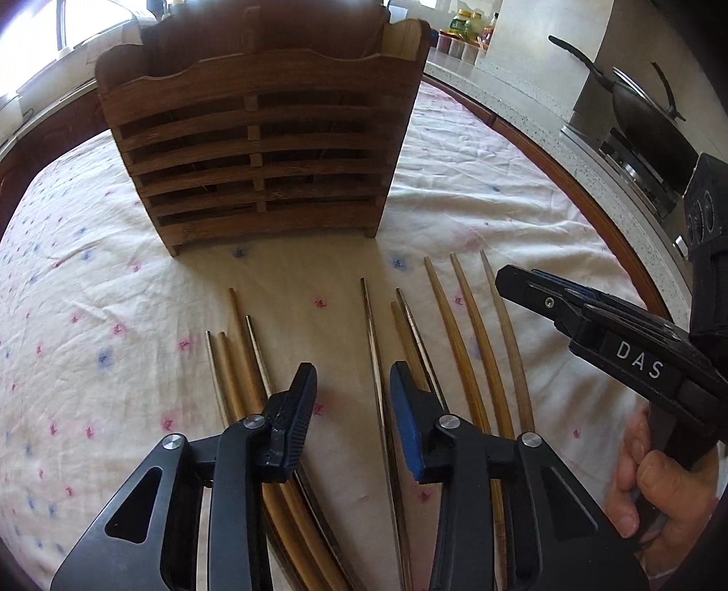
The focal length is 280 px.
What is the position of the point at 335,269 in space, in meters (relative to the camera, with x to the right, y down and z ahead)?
(-0.009, -0.017, 0.166)

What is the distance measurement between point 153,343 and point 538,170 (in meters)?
0.464

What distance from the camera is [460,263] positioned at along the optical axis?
18.2cm

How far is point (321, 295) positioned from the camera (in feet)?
0.509

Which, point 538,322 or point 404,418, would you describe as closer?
point 404,418

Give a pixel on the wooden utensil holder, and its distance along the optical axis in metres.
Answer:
(255, 150), 0.115 metres

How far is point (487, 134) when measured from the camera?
13.21 inches

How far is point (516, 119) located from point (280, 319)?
1.514 ft

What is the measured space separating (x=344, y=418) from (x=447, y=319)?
3.18 inches

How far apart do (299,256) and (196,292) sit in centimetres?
6.5

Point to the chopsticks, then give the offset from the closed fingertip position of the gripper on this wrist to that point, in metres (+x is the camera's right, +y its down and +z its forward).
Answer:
(378, 364), offset (0.014, -0.002, 0.007)

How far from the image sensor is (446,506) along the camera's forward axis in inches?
2.00

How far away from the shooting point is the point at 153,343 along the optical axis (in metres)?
0.125

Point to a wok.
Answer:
(646, 105)

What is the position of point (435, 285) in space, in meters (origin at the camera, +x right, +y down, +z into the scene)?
(0.052, -0.008, 0.168)

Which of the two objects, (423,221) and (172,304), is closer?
(172,304)

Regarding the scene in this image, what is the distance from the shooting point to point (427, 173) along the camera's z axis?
9.28 inches

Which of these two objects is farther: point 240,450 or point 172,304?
point 172,304

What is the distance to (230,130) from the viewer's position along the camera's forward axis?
103mm

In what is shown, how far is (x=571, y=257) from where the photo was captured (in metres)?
0.209
